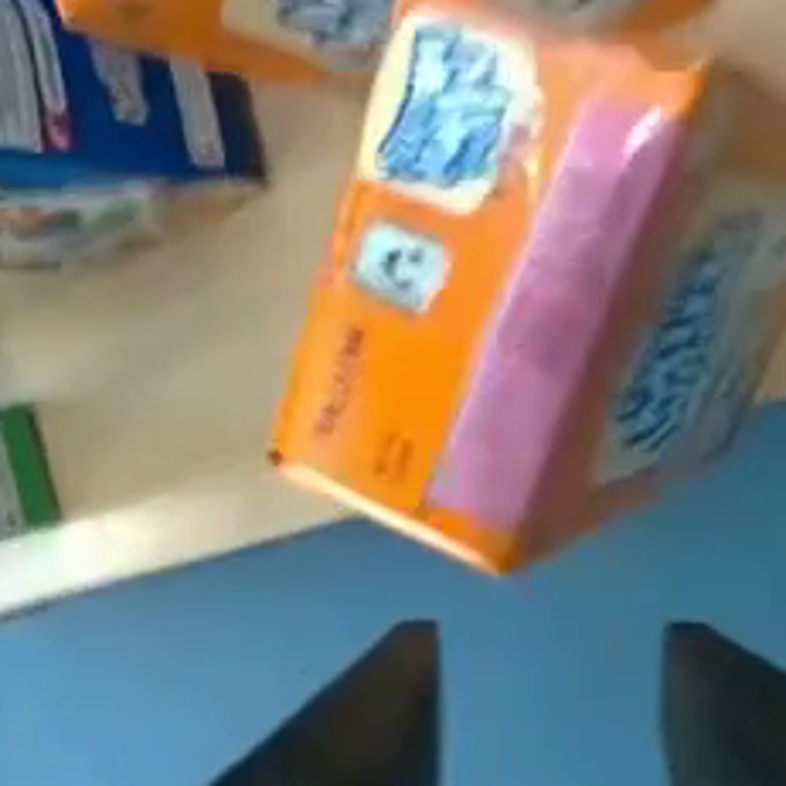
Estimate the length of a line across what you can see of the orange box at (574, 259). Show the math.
Physical size ≈ 6.7 cm
Endpoints: (484, 565), (637, 46)
Apparent size = √((637 − 484)² + (565 − 46)²) = 541 px
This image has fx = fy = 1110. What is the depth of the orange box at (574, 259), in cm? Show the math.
Distance from the camera = focal length × physical size / apparent size = 1110 × 6.7 / 541 = 13.7 cm
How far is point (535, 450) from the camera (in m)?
0.141
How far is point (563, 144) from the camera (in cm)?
13.2
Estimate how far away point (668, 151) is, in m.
0.129
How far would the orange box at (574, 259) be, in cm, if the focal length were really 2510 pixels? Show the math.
Distance from the camera = focal length × physical size / apparent size = 2510 × 6.7 / 541 = 31.1 cm
